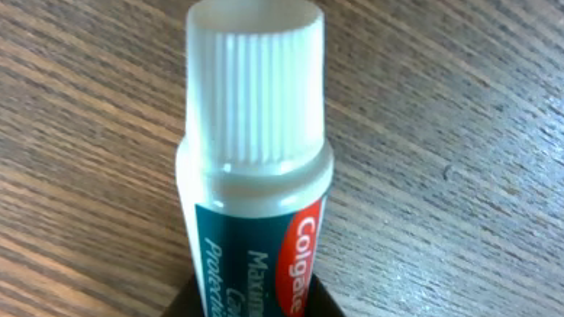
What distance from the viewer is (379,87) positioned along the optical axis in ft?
0.253

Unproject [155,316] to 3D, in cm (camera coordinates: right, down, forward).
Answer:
(-2.8, 3.4, 10.3)

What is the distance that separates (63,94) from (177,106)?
0.061 feet

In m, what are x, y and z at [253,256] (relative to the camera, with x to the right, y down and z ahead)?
(-0.004, 0.013, 0.063)

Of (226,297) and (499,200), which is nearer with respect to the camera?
(226,297)

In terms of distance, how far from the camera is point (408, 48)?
0.242 feet

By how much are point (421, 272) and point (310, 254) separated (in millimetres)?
42

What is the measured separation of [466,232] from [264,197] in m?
0.053

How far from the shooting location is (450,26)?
0.072 meters

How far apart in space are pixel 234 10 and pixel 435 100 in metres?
0.038

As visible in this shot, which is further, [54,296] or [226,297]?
[54,296]

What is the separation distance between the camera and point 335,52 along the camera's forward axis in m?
0.073

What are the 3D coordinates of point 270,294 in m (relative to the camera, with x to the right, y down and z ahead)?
(-0.002, 0.019, 0.067)

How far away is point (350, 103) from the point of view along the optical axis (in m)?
0.078

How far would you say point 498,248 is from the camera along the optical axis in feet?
0.321

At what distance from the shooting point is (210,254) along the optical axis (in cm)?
6.5

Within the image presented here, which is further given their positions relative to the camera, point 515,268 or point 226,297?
point 515,268

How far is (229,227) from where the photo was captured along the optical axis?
6.1 cm

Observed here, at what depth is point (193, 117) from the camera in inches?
2.38

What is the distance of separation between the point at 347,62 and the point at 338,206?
0.094 feet

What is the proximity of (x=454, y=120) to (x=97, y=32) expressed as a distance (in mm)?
60
